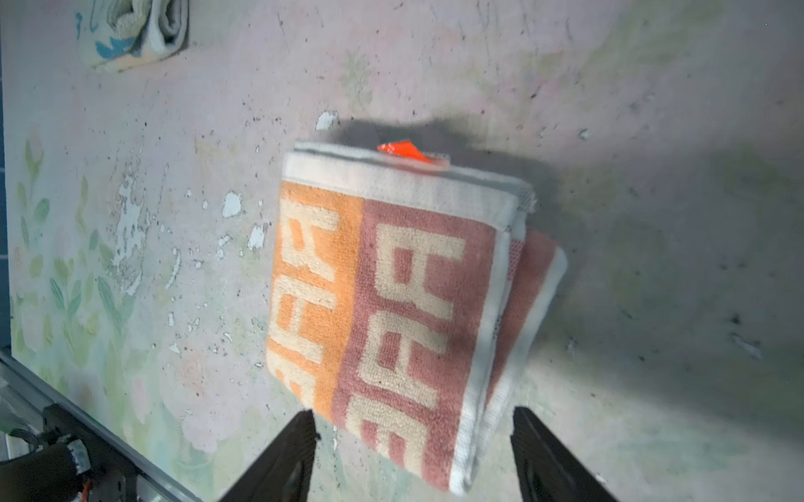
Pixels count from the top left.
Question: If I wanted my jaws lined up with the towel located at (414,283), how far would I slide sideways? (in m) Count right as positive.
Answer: +0.003

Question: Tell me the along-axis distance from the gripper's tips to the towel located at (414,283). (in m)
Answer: 0.047

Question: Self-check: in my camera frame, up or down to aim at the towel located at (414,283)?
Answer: up

